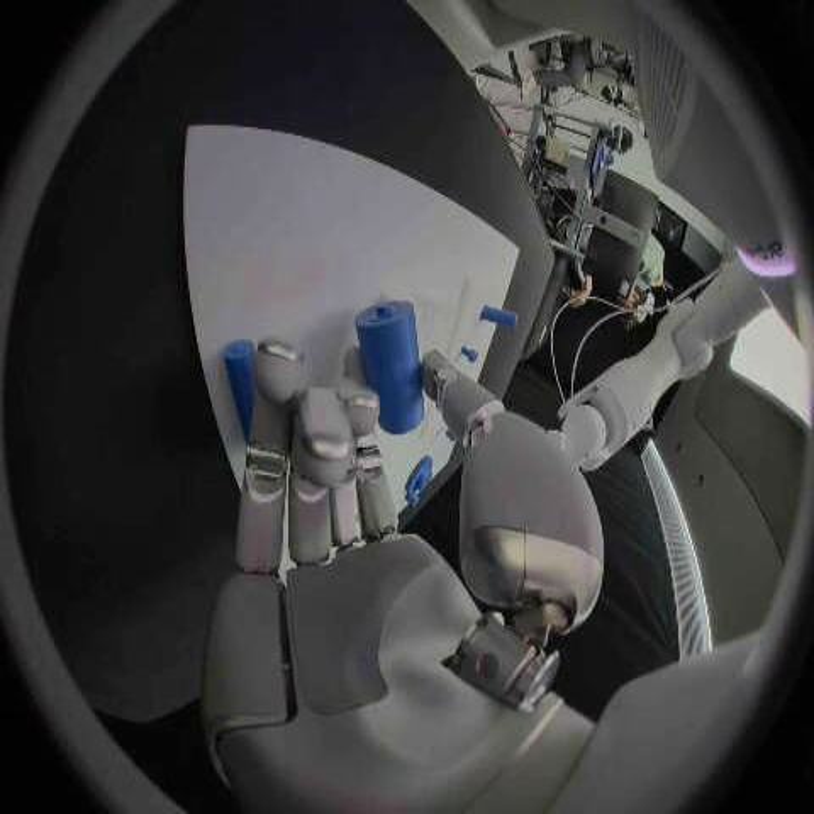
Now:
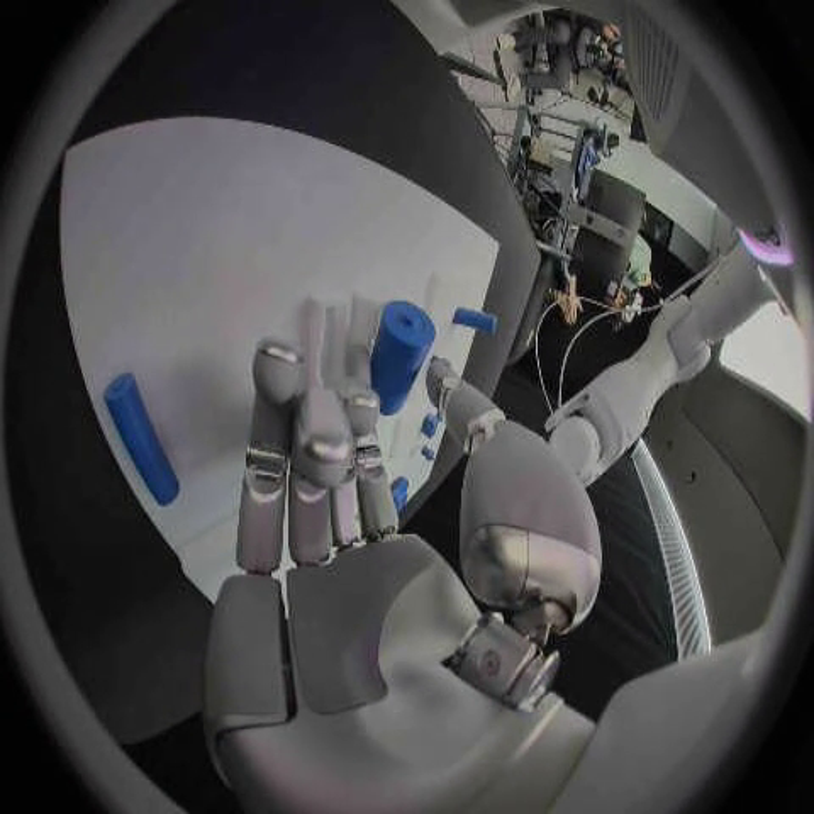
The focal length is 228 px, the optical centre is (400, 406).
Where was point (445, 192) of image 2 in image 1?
[478, 209]
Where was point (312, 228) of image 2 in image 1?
[387, 240]
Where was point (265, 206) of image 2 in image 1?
[356, 220]
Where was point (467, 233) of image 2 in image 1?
[493, 241]
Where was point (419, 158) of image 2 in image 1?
[461, 183]
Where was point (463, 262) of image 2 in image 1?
[490, 266]
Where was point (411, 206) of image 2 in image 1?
[454, 222]
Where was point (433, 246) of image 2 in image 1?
[468, 254]
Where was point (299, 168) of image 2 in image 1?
[380, 192]
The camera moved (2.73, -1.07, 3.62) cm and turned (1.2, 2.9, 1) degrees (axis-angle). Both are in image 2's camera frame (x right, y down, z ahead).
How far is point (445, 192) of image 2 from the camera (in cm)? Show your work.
Match in image 1: (478, 209)
Lens distortion: too large to triangulate
Depth: about 15.3 cm
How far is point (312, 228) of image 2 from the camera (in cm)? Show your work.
Match in image 1: (387, 240)
Lens distortion: too large to triangulate
Depth: about 9.5 cm
